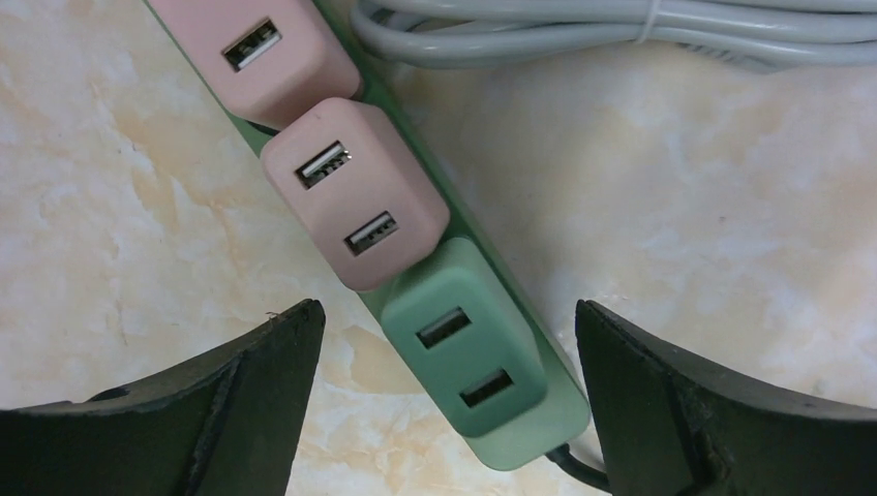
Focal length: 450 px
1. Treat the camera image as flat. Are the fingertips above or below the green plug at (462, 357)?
above
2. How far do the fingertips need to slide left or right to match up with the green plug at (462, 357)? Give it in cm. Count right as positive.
+0.4
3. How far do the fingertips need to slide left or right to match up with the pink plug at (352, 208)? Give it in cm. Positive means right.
-2.0
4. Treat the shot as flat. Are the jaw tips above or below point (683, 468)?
above
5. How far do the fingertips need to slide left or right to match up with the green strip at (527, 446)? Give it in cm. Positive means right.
+3.0
